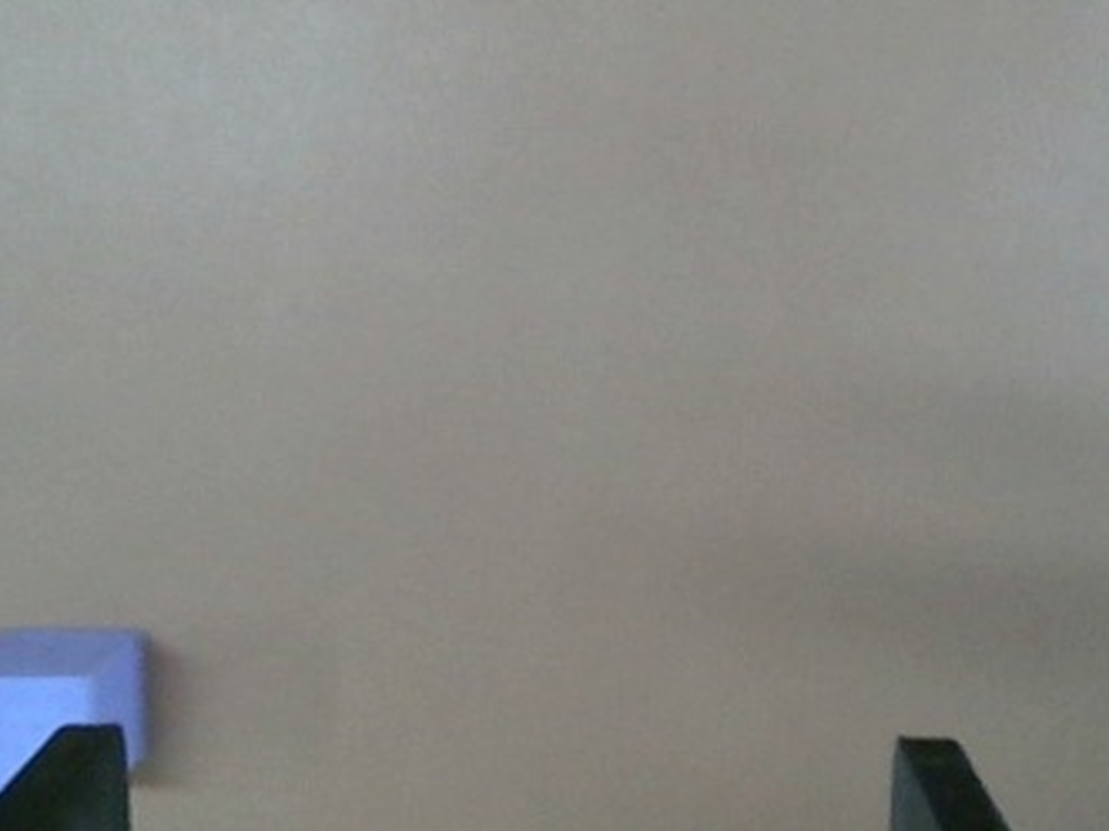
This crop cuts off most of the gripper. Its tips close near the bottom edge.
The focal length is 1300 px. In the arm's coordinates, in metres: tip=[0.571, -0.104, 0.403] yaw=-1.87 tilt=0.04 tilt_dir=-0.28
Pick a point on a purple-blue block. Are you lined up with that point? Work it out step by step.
Purple-blue block: at (35, 681)
Going straight down, the gripper lands at: (572, 407)
Offset right in the picture ≈ -0.217 m
Offset up in the picture ≈ -0.101 m
Picture right, in the arm's axes = (cos(yaw), sin(yaw)) = (cos(-1.87), sin(-1.87)) = (-0.295, -0.956)
Picture up, in the arm's axes = (-sin(yaw), cos(yaw)) = (0.956, -0.295)
Move = offset right · picture right + offset up · picture up = -0.217 · (-0.295, -0.956) + (-0.101) · (0.956, -0.295) = (-0.033, 0.237) m
Goal = tip + move = (0.571, -0.104) + (-0.033, 0.237) = (0.538, 0.133) m
Distance to move = √((-0.033)² + 0.237²) = 0.239 m
Lined up (within 0.02 m)? 0.239 ≥ 0.02, so no
